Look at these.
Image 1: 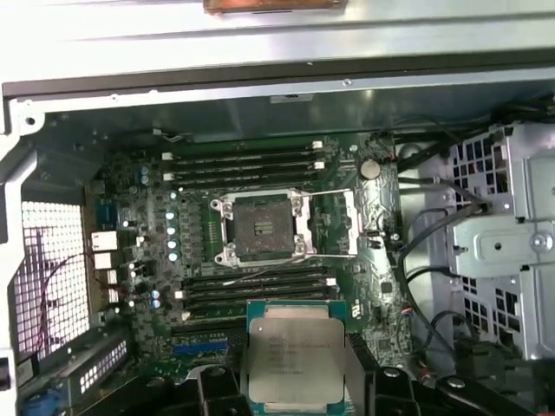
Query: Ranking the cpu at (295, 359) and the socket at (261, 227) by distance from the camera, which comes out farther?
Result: socket
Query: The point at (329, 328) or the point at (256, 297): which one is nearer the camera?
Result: point at (329, 328)
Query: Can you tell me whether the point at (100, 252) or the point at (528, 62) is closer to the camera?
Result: point at (528, 62)
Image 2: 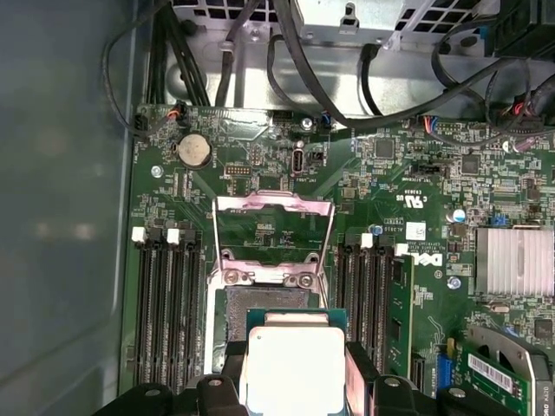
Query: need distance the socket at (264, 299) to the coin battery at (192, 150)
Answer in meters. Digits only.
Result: 0.103
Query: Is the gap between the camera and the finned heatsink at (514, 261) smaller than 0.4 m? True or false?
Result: true
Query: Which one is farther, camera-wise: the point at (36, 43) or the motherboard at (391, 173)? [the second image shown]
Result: motherboard at (391, 173)
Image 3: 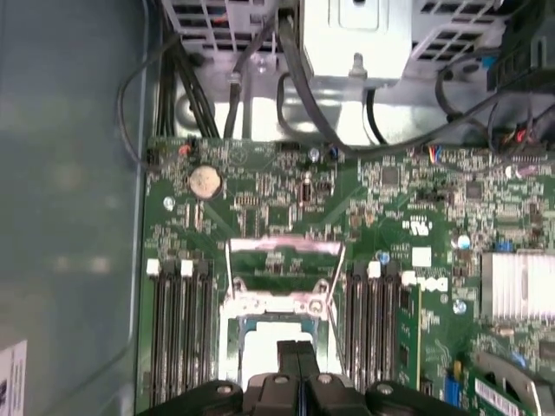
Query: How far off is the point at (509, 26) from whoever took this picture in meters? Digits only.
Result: 0.186
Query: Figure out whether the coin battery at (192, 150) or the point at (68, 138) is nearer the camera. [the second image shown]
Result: point at (68, 138)
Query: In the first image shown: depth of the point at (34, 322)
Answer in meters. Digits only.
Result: 0.225
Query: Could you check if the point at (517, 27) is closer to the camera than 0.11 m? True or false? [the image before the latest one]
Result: false
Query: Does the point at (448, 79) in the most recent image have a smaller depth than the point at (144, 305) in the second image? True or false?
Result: false
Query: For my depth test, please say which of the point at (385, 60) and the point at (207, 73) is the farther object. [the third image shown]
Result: point at (207, 73)
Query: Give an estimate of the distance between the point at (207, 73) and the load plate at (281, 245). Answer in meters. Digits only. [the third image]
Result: 0.136
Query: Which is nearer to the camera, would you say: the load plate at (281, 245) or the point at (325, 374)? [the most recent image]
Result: point at (325, 374)
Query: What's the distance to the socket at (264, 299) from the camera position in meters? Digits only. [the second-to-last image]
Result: 0.212
